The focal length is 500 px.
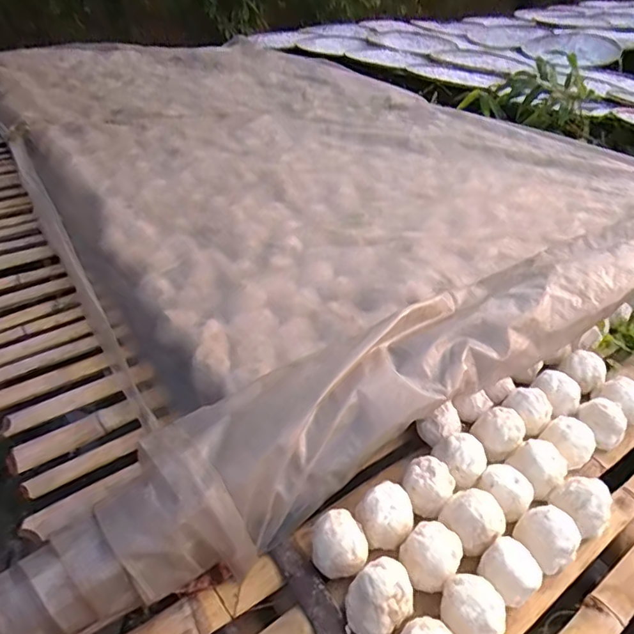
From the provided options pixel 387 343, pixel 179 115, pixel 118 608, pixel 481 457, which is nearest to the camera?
pixel 118 608

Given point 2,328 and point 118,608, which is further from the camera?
point 2,328

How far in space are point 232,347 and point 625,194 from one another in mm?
1244

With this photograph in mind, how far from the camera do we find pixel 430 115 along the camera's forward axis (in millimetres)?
1975

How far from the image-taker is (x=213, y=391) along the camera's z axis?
790 mm

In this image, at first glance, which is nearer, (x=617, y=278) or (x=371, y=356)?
(x=371, y=356)

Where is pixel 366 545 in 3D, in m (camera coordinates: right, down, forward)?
(0.059, 0.274, 0.605)

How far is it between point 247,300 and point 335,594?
0.51 meters

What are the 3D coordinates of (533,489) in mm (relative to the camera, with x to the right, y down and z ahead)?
(295, 235, 687)

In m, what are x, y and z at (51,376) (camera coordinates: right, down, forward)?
(-0.442, 0.099, 0.840)

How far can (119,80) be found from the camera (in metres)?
2.34

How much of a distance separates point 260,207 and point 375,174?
1.362 ft

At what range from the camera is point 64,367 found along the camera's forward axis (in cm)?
85.3

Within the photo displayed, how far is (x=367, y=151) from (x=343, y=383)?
3.835ft

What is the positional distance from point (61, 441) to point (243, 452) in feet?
1.05

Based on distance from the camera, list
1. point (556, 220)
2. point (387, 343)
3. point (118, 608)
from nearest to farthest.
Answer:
point (118, 608) → point (387, 343) → point (556, 220)

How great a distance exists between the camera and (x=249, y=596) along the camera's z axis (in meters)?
0.59

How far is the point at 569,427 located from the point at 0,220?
128.3 centimetres

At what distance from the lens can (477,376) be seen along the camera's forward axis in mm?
773

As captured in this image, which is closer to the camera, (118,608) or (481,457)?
(118,608)

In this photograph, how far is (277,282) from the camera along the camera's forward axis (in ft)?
3.25

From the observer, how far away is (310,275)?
40.36 inches

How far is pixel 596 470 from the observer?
0.75m
